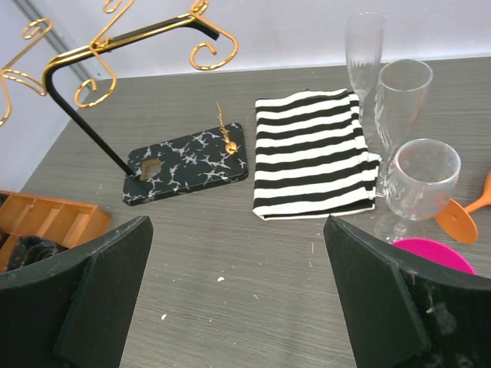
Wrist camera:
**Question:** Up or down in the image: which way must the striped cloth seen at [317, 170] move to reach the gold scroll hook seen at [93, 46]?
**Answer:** Up.

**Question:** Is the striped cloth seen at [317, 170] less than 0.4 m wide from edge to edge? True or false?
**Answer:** True.

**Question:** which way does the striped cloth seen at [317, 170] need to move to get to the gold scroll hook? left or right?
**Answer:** Left.

